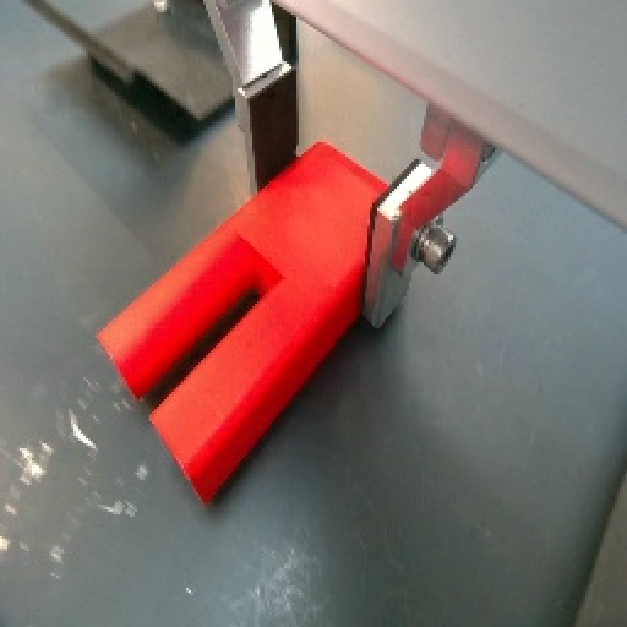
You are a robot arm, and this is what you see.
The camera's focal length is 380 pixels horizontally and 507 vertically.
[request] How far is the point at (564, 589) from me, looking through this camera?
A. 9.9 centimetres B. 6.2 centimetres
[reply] A.
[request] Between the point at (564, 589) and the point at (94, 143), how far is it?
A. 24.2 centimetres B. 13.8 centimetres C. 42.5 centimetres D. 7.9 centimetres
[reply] A.
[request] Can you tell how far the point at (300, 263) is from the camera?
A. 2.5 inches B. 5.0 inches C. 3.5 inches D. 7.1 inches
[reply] B.
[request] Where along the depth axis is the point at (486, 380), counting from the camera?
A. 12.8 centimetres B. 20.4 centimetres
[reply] A.
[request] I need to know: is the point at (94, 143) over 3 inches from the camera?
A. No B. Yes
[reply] B.
